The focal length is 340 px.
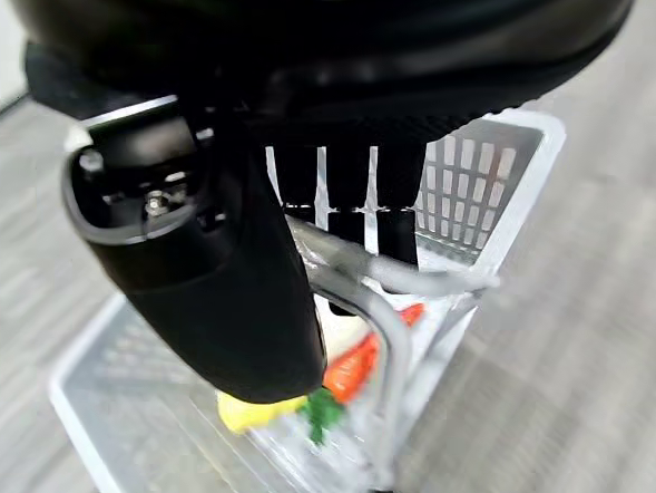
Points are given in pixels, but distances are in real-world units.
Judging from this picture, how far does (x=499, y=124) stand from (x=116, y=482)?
0.389 m

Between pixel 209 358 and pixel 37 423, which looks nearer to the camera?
pixel 209 358

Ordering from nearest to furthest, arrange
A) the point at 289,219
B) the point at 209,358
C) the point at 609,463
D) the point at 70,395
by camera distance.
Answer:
the point at 209,358 < the point at 289,219 < the point at 70,395 < the point at 609,463

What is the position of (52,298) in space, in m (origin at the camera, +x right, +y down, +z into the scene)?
(-0.775, 0.146, 0.929)

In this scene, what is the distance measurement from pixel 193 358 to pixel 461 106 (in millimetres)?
72

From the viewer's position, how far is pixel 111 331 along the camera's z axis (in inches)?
11.89

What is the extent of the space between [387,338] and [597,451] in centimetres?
60.3

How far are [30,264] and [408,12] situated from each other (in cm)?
137.0

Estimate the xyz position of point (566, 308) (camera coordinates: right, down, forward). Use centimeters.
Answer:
(42.7, 11.1, 60.8)

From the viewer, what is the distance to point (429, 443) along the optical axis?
1.773 feet

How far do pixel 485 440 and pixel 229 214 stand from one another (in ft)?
2.046

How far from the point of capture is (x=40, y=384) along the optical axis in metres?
0.781

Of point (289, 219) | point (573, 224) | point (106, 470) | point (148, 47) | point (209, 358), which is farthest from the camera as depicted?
point (573, 224)

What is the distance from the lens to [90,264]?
97.2cm

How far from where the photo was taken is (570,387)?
0.542 m

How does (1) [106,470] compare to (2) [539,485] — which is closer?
(1) [106,470]

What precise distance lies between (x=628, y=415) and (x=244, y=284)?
0.693 meters

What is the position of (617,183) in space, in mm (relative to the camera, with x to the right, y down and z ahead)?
(620, -135, 730)

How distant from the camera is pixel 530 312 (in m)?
0.618

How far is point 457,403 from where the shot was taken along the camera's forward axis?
564 millimetres

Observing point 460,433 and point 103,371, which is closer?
point 103,371

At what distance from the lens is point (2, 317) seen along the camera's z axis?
930mm

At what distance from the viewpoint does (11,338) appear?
2.878 ft
